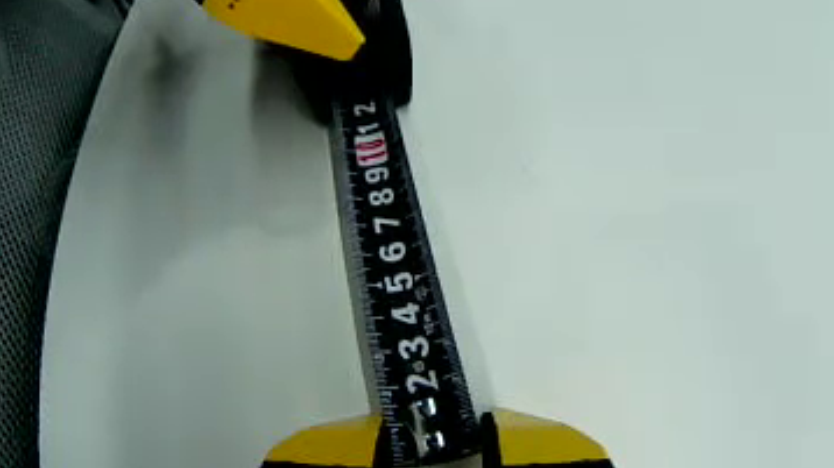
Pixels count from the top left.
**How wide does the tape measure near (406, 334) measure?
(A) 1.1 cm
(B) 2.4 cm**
B

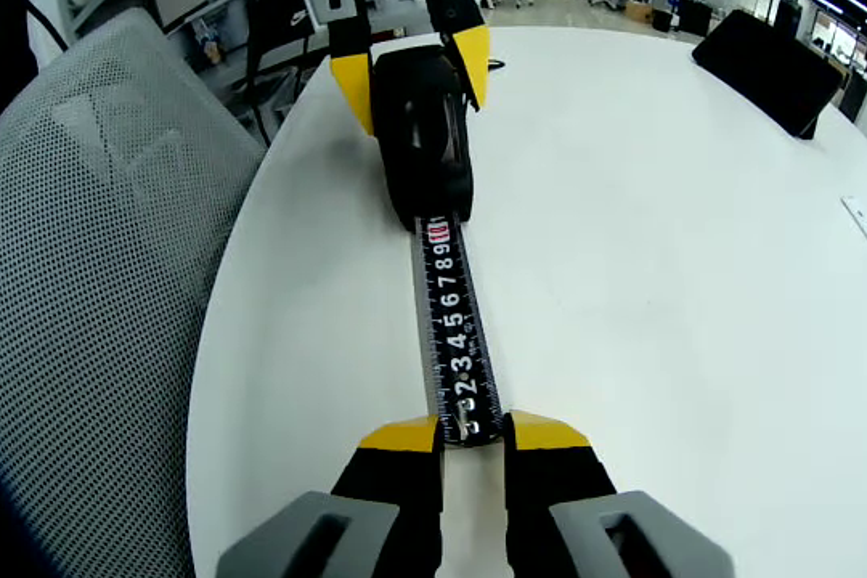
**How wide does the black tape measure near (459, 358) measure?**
2.2 cm

